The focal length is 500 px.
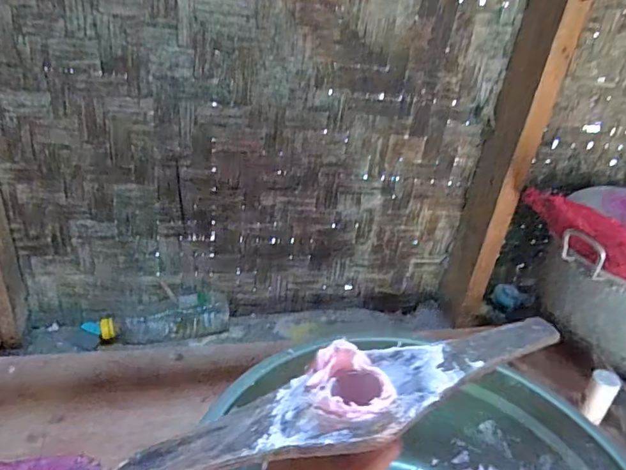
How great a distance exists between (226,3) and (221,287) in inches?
19.89

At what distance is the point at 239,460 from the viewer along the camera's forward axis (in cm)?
27.2

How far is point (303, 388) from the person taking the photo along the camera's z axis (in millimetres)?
313

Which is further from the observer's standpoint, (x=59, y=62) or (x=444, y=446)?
(x=59, y=62)

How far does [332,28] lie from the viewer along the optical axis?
756mm

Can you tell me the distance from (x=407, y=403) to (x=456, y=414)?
0.354 metres

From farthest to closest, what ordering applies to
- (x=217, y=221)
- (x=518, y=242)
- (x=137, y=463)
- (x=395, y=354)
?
(x=518, y=242) > (x=217, y=221) > (x=395, y=354) > (x=137, y=463)

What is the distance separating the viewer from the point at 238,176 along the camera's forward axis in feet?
2.841

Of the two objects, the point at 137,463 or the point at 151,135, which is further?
the point at 151,135

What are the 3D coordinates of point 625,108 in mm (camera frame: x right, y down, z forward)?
(568, -230, 901)

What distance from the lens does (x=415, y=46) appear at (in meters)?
0.796

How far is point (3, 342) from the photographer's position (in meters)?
0.853

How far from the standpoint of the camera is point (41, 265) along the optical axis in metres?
0.887

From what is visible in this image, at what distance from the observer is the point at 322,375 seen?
12.34 inches

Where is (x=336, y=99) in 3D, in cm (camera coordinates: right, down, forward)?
(4.0, -22.4, 82.1)

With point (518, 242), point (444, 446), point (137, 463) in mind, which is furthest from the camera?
point (518, 242)

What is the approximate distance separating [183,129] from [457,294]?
0.611 metres

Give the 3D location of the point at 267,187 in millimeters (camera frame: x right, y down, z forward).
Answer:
(-81, -86, 890)

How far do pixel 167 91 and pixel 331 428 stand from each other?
0.628 m

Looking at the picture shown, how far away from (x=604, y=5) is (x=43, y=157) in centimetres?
93.2

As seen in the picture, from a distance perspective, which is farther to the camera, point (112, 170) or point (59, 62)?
point (112, 170)

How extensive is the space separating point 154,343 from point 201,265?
0.165 metres

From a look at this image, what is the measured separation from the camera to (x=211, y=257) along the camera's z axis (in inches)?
36.82
